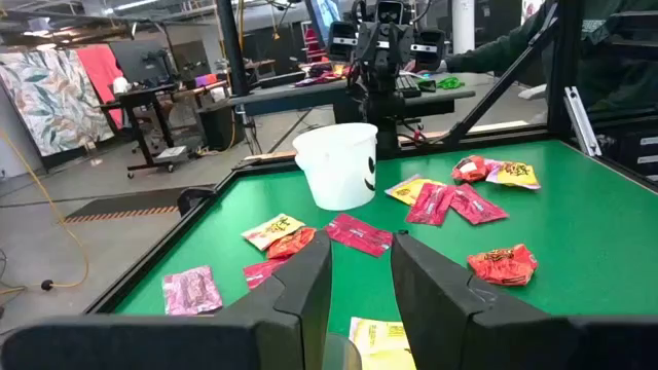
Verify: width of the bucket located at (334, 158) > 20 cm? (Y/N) N
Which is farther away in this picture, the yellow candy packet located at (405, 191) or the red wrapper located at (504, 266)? the yellow candy packet
